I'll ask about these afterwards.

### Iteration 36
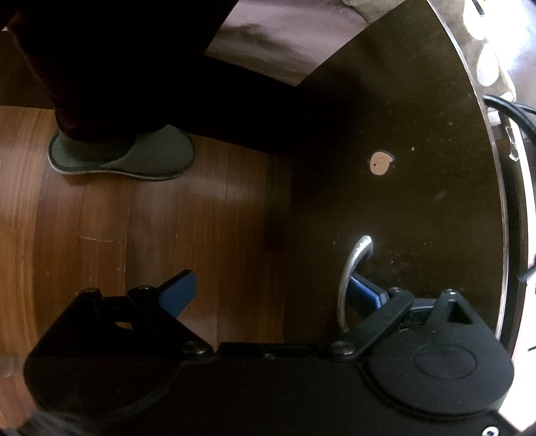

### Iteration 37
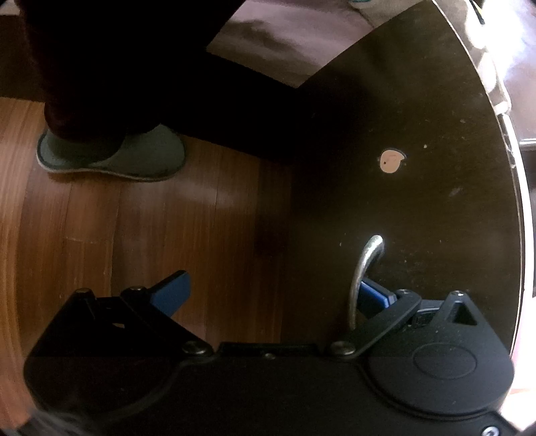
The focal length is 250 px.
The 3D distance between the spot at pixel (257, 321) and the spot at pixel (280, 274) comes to 121 mm.
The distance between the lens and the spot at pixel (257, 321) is 524 mm.
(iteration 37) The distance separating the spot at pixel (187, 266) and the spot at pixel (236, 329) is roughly 170 mm.
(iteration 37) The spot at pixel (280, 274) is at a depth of 569 mm.
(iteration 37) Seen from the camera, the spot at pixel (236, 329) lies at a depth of 495 mm.
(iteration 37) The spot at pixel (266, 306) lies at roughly 539 mm from the camera.
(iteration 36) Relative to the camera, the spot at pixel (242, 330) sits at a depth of 516 mm.
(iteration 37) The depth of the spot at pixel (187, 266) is 460 mm.
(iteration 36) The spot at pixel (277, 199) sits 593 mm from the camera.
